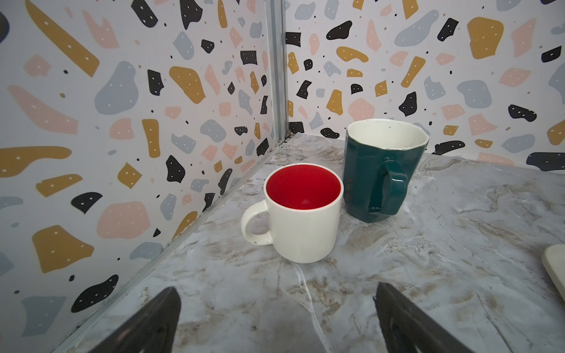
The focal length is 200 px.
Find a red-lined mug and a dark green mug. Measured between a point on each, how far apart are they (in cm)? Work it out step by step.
Red-lined mug: pixel (303, 188), depth: about 25.2 cm
Dark green mug: pixel (371, 181), depth: about 22.1 cm
Difference across the image: about 7.3 cm
Depth difference = 25.2 - 22.1 = 3.1 cm
Total distance = sqrt(difference across the image^2 + depth difference^2) = sqrt(7.3^2 + 3.1^2) = 7.9 cm
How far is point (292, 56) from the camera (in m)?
0.453
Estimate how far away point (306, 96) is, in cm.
48.5
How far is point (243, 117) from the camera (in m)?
0.425
